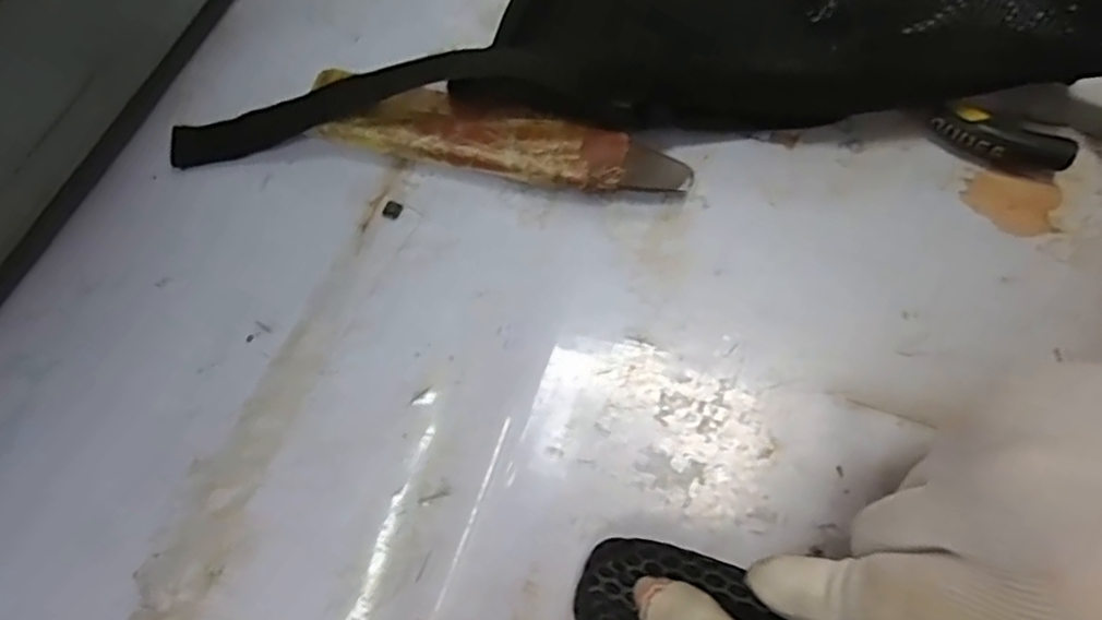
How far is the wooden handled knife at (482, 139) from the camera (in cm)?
32.8
